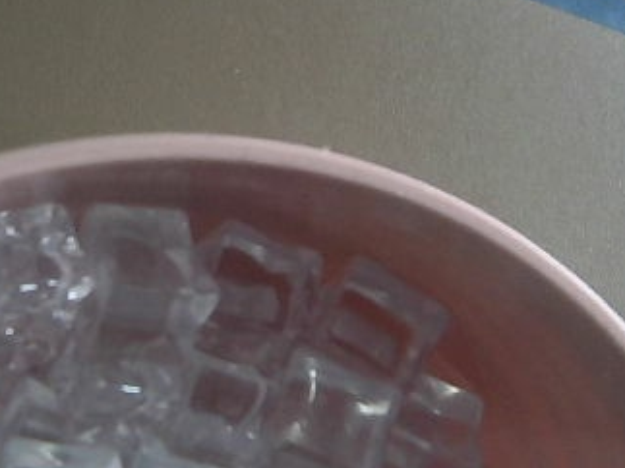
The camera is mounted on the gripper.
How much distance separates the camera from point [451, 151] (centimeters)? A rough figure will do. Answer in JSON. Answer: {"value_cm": 24}
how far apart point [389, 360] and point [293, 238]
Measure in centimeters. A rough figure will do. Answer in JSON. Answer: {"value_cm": 3}
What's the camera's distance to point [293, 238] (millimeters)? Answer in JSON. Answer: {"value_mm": 179}
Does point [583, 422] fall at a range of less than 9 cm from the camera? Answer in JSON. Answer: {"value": false}
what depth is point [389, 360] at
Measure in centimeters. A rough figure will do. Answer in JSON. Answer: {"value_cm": 19}
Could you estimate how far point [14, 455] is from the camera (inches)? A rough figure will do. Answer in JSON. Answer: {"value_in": 6}
